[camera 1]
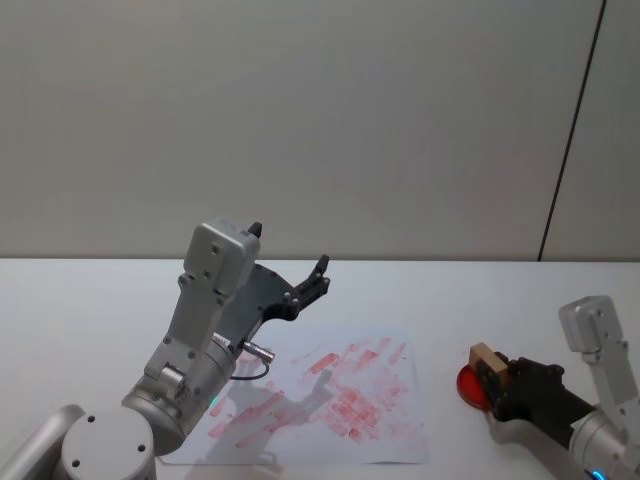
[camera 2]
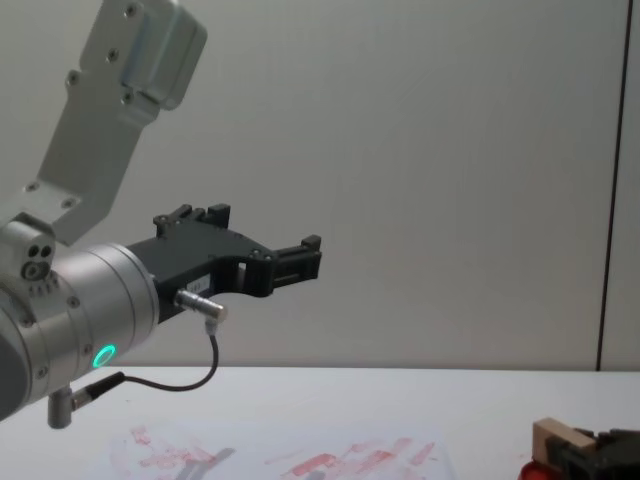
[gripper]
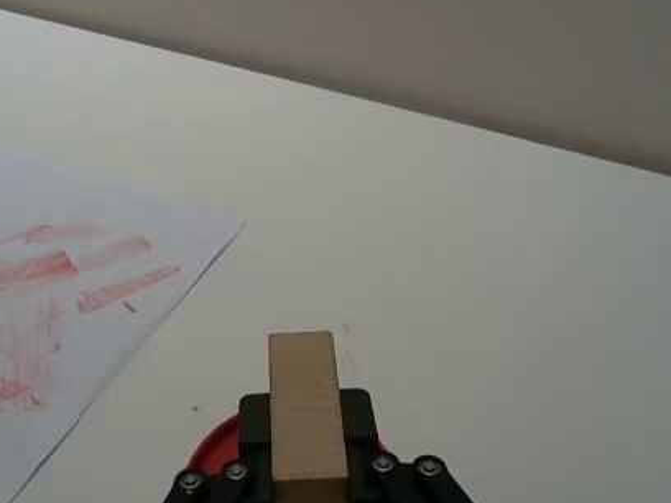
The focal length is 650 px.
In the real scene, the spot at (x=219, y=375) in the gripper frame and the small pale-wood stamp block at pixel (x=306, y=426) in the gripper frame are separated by 8.2 cm, point to point.
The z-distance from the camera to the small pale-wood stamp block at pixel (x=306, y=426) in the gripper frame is 15.0 cm.
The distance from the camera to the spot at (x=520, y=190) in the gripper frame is 32.1 cm.
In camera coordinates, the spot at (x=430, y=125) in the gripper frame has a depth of 35.7 cm.
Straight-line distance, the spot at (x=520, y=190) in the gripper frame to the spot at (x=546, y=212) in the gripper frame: 1.9 cm.
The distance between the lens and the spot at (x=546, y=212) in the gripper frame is 30.8 cm.
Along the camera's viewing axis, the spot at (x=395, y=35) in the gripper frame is 36.8 cm out.
